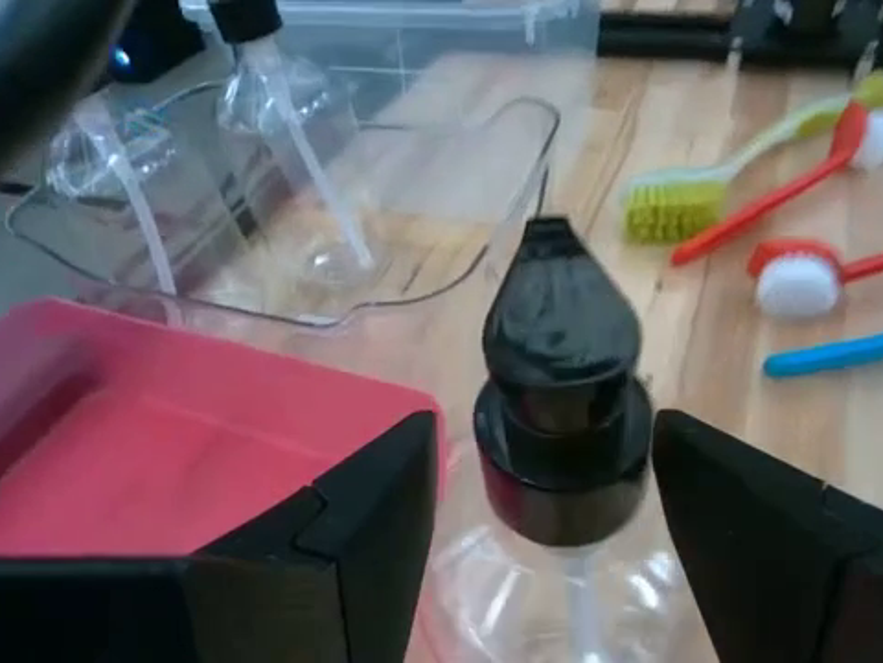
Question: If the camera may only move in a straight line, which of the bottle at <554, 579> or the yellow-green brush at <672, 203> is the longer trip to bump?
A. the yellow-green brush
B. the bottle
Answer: A.

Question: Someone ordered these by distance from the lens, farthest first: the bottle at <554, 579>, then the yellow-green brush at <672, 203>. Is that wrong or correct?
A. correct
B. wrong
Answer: B.

